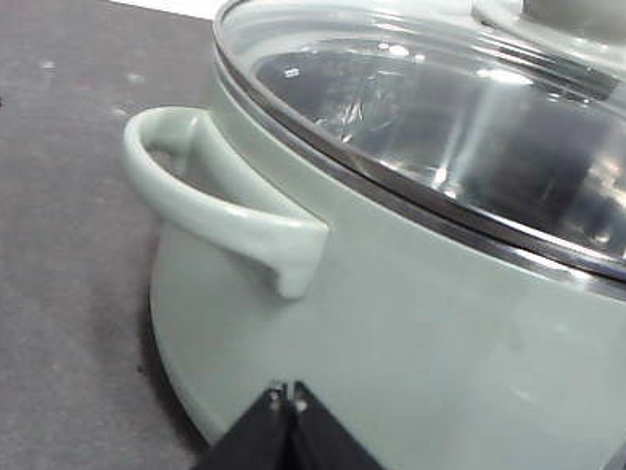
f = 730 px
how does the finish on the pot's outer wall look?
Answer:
smooth and plain
Could you estimate how far pixel <227, 68> is from the camera? Answer in a sentence.
Answer:
From where the picture was taken, pixel <227, 68> is about 22.6 cm away.
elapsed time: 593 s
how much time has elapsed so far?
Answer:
593 s have elapsed.
Camera-wise, the point near <403, 340> or pixel <160, 316>, which is closer? Answer in a sentence.
Answer:
Between the point near <403, 340> and pixel <160, 316>, the one more in the foreground is the point near <403, 340>.
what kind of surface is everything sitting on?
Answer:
a dark grey, flat surface
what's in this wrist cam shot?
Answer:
A pale green pot with a side handle and a clear lid sits on a grey surface, with the dark gripper tip showing at the bottom edge.
What distance is pixel <144, 161> from the camera at? Answer in a sentence.
Answer:
The distance from the camera to pixel <144, 161> is 20.1 cm.
